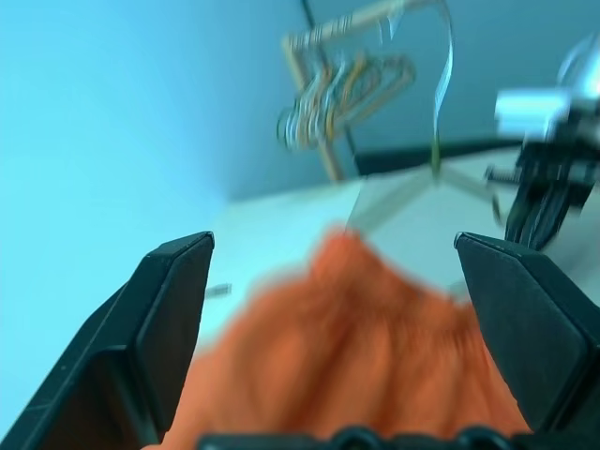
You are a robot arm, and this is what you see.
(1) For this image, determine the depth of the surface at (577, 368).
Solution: about 61 millimetres
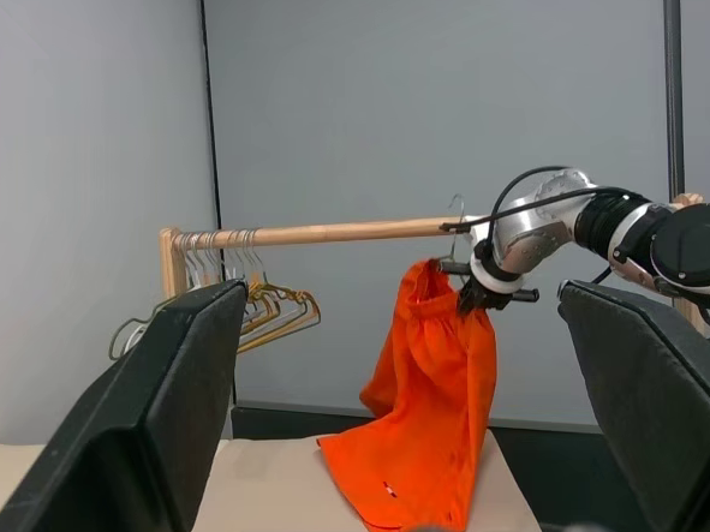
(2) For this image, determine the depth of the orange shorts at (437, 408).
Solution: about 641 millimetres
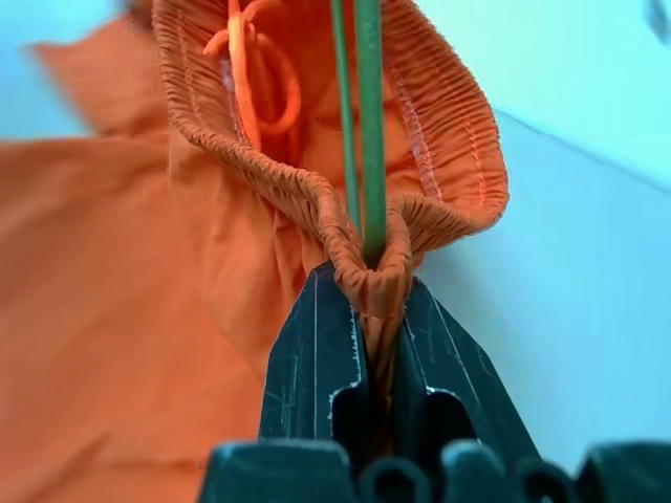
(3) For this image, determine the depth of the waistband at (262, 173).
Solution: about 103 millimetres
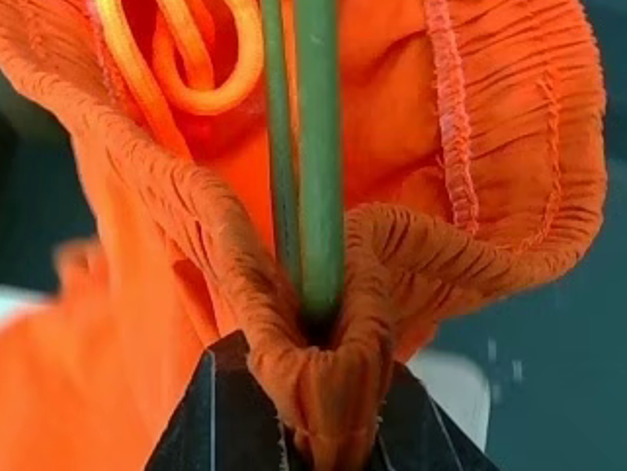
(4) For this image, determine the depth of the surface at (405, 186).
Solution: about 141 millimetres
